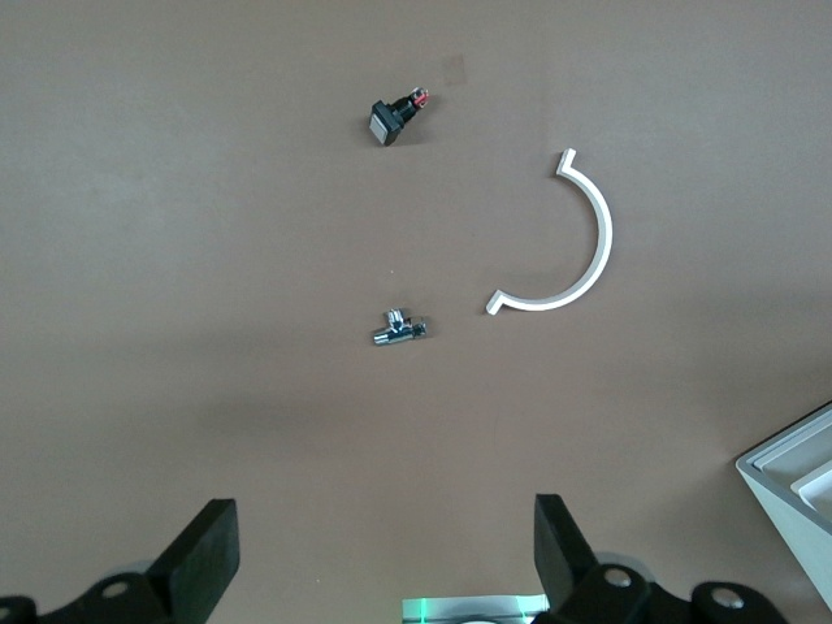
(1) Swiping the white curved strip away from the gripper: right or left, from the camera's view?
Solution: right
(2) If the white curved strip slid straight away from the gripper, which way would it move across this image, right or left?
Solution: right
